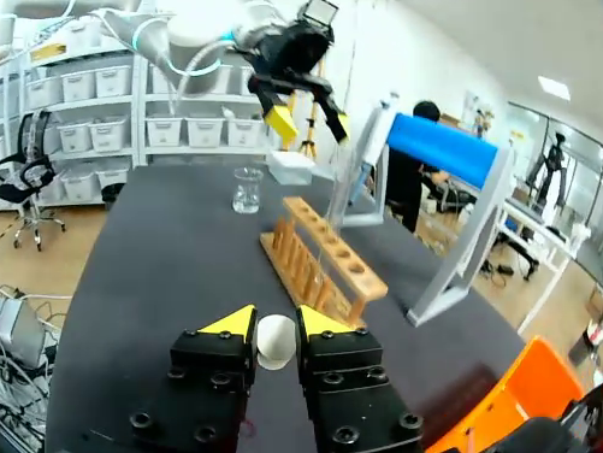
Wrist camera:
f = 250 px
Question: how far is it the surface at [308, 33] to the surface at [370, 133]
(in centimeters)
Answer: The distance is about 25.0 centimetres.

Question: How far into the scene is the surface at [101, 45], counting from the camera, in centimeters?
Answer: Somewhere near 105.1 centimetres.

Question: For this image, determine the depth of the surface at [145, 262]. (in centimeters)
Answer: Somewhere near 34.6 centimetres.

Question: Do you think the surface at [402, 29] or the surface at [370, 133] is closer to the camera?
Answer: The nearer one is the surface at [370, 133].

